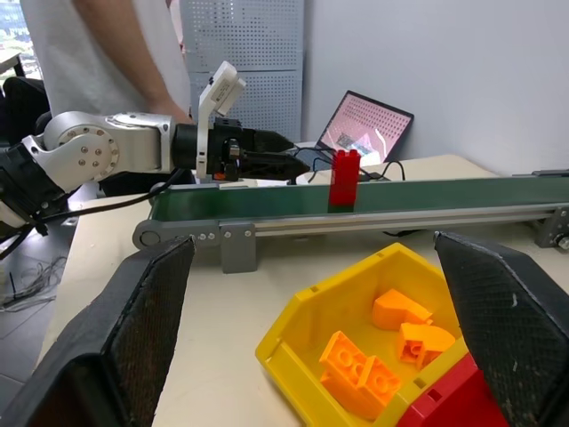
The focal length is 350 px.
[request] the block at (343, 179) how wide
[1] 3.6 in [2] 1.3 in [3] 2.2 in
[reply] 2
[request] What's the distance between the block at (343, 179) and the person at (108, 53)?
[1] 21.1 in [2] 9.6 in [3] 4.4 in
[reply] 1
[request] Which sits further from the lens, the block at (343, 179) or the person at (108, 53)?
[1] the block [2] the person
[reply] 2
